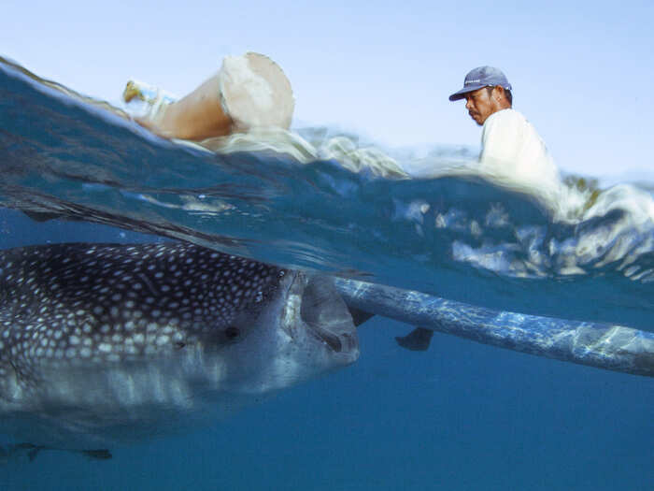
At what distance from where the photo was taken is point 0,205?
29.4 ft

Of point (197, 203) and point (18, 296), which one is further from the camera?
point (197, 203)

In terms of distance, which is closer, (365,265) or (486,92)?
(486,92)

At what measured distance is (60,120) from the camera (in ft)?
13.0

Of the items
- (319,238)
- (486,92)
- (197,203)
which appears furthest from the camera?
(319,238)

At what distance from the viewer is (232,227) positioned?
262 inches

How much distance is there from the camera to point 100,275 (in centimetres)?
390

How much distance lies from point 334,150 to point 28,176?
4325mm

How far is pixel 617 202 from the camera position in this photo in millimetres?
4371

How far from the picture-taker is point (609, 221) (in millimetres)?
4785

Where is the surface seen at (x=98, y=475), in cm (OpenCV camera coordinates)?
(-1631, 1641, 3080)

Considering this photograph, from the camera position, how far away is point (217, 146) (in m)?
3.96

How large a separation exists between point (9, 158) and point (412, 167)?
4.71 meters

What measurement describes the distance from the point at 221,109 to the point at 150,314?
1724mm

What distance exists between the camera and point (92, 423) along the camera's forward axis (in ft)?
12.3

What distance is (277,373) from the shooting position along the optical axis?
3619mm

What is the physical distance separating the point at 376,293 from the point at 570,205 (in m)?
3.71

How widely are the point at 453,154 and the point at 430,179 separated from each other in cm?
49

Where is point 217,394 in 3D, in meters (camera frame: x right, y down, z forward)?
(-0.96, 1.30, 3.76)

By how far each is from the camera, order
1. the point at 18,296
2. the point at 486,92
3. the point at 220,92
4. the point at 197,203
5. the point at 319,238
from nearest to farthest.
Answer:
the point at 220,92, the point at 18,296, the point at 486,92, the point at 197,203, the point at 319,238

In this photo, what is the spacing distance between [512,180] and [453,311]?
3.30 metres

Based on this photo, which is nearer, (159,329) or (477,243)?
(159,329)

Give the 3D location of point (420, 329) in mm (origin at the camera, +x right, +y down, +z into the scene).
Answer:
(1606, 1439, 7379)
